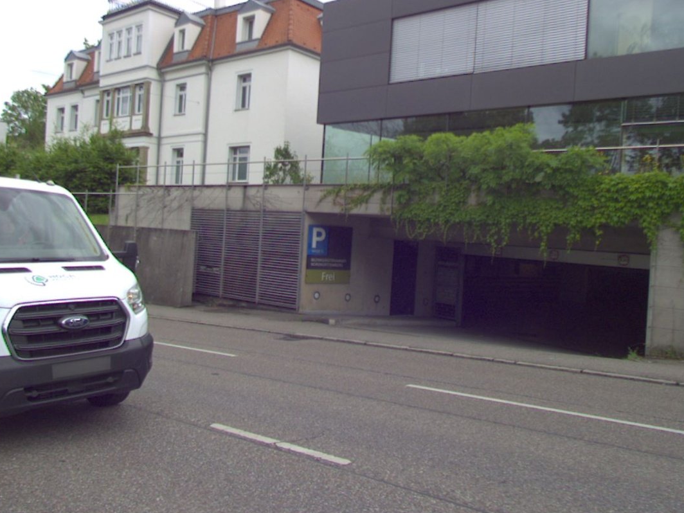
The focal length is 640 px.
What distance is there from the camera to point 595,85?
1696 centimetres

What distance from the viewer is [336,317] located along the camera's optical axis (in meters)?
17.1

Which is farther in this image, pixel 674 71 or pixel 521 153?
pixel 674 71

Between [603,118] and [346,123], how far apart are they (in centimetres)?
811

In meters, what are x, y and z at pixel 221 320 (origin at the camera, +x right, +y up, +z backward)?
(-2.92, -1.49, -15.37)

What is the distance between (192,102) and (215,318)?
18564mm

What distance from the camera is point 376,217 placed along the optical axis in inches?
647

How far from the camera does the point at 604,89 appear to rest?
55.0 feet

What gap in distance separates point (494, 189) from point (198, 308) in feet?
30.4

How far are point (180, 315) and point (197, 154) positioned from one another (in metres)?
16.7

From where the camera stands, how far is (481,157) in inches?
575

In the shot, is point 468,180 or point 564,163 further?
point 468,180

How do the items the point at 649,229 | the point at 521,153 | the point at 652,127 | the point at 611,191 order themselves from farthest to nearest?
the point at 652,127 → the point at 649,229 → the point at 521,153 → the point at 611,191

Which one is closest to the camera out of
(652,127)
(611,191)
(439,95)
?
(611,191)

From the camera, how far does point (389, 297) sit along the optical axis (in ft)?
62.7

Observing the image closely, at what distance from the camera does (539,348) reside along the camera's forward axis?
15.4 meters

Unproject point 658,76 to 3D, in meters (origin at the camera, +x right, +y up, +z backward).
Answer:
(7.72, 4.30, -16.05)

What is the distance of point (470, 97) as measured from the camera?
19.0 metres

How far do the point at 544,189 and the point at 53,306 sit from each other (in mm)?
9559

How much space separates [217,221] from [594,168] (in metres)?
10.4

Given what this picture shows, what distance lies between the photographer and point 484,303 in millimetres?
28104

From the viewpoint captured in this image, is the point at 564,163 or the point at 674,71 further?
the point at 674,71

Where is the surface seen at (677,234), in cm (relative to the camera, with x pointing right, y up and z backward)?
(568, 38, -1130)
